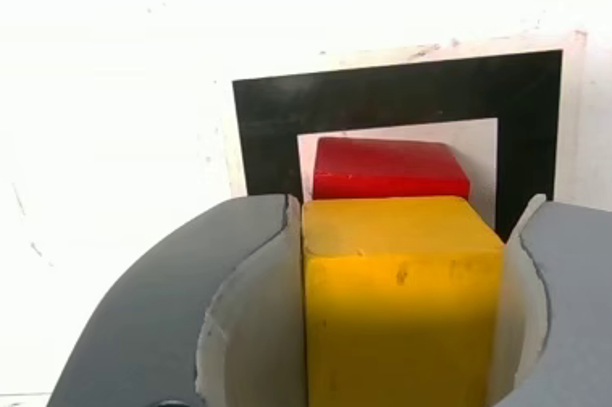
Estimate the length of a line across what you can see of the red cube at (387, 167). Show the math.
True span ~ 3.9 cm
Endpoints: (314, 167), (461, 167)
Span in pixels = 461 - 314 = 147 px
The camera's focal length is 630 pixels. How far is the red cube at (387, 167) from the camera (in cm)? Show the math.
Distance from the camera = focal length * true span / span in pixels = 630 * 3.9 / 147 = 16.7 cm
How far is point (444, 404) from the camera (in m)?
0.122
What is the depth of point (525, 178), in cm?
19.8
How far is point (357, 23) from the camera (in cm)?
18.3
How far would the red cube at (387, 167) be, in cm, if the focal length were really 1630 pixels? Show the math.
Distance from the camera = focal length * true span / span in pixels = 1630 * 3.9 / 147 = 43.2 cm
